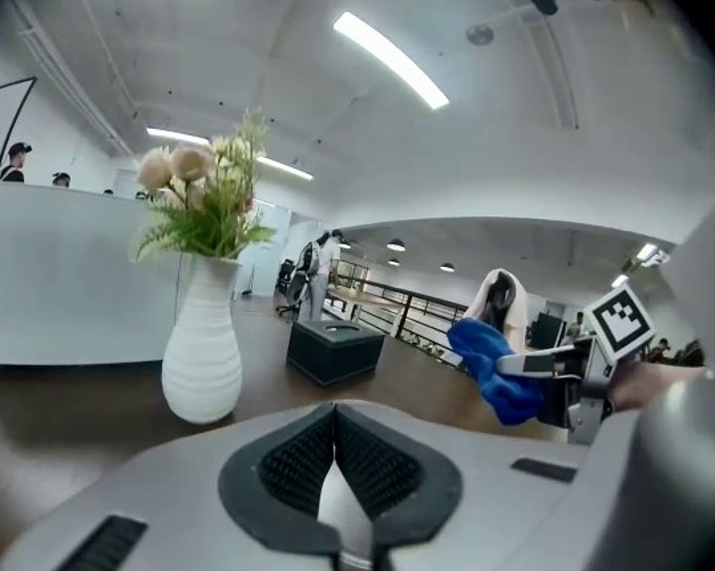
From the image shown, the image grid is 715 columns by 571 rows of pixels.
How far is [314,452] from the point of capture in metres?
0.071

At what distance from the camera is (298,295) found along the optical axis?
8.814 ft

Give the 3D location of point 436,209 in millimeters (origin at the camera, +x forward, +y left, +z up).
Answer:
(3044, -1251, 1207)

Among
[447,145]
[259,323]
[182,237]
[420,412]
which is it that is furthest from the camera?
[447,145]

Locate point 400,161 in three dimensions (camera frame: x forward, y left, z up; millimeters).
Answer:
(3596, -866, 2391)

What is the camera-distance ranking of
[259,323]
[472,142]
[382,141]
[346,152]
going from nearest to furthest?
[259,323] → [472,142] → [382,141] → [346,152]

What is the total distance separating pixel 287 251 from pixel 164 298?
5409mm

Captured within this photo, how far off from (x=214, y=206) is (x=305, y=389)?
321mm

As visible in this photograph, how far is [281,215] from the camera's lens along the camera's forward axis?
481.9cm

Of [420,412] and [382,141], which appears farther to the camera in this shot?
[382,141]

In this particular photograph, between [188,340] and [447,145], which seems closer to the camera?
[188,340]

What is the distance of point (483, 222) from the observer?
262.1cm

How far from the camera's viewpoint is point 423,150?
10.443 feet

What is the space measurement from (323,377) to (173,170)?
1.212ft

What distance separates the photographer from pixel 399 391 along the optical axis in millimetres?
414

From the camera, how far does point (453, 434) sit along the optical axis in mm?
58

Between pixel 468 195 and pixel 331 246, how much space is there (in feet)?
6.834

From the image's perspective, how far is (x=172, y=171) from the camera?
11.4 cm

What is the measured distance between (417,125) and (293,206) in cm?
337.9

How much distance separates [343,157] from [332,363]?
4944mm

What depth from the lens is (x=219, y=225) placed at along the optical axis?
0.157 m

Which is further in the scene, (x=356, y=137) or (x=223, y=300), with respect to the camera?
(x=356, y=137)

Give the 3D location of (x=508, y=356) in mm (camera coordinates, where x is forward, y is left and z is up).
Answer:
(219, -195, -85)
